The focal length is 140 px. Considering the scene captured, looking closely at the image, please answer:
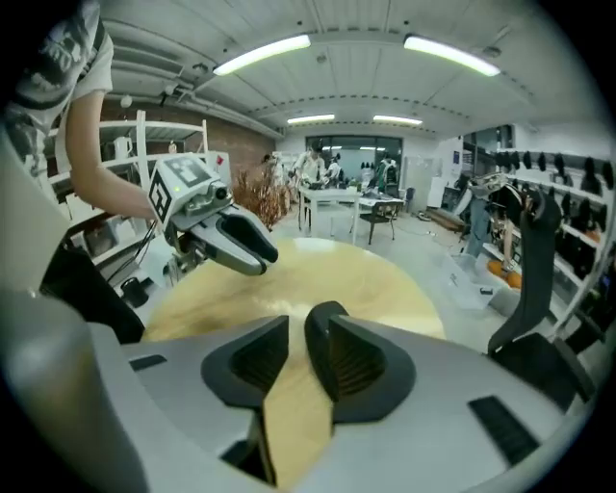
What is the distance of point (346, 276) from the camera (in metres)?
0.331

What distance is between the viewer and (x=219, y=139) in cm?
251.3

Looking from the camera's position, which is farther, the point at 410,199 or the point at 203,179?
the point at 410,199

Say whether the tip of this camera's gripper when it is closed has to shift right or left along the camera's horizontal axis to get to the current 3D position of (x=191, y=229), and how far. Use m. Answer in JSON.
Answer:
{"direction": "left", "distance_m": 0.131}

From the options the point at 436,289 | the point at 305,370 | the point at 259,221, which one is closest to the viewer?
the point at 305,370

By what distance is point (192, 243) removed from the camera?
0.518 ft

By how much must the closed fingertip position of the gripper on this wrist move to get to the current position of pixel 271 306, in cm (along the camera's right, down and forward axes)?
(-6.0, 6.7, 15.0)

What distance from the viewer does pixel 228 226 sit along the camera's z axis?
0.670ft

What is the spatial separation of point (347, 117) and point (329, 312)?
512.5 centimetres

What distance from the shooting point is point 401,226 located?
113.03 inches

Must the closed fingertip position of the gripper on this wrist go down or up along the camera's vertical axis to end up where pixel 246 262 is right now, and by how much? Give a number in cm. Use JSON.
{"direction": "up", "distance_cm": 3.0}

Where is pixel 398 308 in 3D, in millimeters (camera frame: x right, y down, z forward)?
(172, 124, 233)

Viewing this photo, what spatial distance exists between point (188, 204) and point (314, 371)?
26.5 centimetres

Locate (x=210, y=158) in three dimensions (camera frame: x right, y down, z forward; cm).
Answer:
(-156.8, -136.2, 188.5)

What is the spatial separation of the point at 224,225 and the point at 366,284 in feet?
0.979

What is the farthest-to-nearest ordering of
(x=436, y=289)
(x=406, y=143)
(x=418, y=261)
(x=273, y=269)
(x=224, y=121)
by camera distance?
1. (x=406, y=143)
2. (x=224, y=121)
3. (x=418, y=261)
4. (x=436, y=289)
5. (x=273, y=269)

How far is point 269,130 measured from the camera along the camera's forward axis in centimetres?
359.3

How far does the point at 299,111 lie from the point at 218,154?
8.398 ft

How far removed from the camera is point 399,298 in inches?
9.96

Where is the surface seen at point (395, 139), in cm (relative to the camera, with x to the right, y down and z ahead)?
(288.6, -342.7, 375.6)

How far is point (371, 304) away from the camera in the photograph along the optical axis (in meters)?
0.250

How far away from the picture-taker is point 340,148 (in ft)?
14.515

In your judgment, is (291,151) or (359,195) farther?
(291,151)

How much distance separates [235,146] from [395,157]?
4834mm

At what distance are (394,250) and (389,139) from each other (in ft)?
13.884

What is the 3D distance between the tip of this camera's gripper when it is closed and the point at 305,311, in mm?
157

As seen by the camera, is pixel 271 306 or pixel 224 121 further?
pixel 224 121
